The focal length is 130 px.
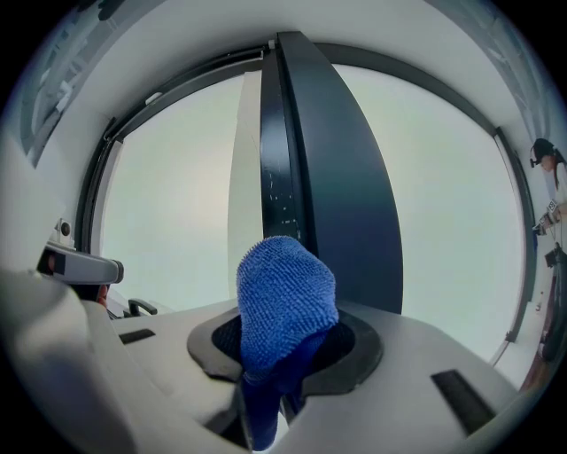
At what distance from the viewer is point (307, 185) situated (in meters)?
0.109

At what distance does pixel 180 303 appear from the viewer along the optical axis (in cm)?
21.7

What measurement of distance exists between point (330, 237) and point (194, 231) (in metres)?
0.251

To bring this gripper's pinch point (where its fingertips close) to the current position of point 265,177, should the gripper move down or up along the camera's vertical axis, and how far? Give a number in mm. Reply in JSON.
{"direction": "up", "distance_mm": 106}

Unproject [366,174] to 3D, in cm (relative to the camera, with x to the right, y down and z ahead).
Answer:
(6.9, -4.5, 9.9)

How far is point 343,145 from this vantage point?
103 mm

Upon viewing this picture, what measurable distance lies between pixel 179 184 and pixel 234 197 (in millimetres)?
156

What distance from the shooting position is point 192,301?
0.216m

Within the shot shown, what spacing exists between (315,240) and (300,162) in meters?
0.073

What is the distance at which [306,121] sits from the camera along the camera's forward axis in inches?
4.47

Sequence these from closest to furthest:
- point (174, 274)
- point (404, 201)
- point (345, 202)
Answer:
1. point (345, 202)
2. point (404, 201)
3. point (174, 274)

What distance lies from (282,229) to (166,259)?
0.927 ft

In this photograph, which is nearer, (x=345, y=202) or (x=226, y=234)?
(x=345, y=202)

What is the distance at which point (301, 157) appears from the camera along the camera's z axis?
0.380 feet

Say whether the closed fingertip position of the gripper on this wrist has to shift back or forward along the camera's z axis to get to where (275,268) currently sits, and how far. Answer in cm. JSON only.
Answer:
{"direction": "back", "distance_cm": 4.1}

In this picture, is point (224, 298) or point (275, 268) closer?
point (275, 268)

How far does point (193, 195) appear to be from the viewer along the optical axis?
0.802 ft

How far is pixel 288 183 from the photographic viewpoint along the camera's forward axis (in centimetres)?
12.9

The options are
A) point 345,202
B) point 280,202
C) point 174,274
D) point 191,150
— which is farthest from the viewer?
point 191,150

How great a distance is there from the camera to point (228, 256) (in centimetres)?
22.1

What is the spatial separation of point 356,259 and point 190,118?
20.86 inches

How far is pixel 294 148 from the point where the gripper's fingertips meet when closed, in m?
0.135

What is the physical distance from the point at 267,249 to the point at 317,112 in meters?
0.148

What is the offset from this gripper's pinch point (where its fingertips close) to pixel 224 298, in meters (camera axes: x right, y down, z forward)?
(-0.101, 0.075, 0.105)

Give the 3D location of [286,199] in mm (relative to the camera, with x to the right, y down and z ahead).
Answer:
(2, -27, 129)

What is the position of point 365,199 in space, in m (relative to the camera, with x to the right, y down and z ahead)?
(0.065, -0.022, 0.097)

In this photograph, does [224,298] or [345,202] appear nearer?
[345,202]
